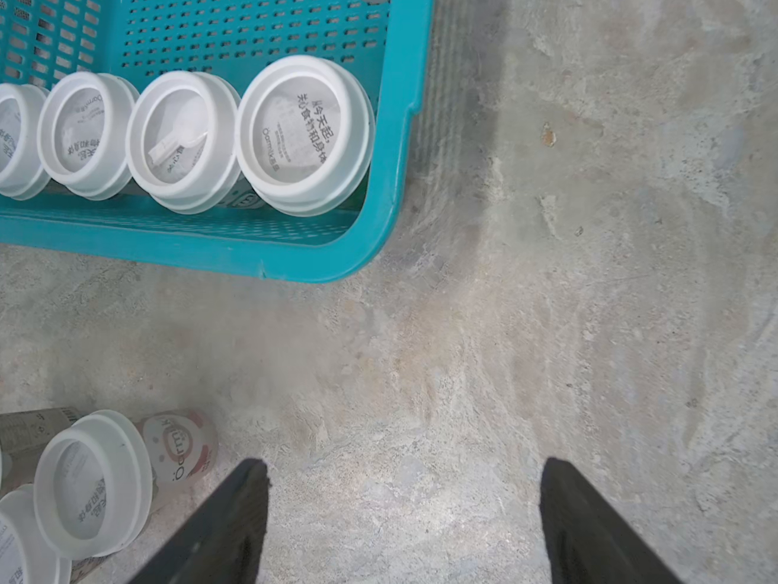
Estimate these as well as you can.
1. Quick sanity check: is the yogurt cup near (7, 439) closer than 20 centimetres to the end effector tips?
no
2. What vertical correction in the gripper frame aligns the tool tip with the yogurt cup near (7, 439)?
down by 14.8 centimetres
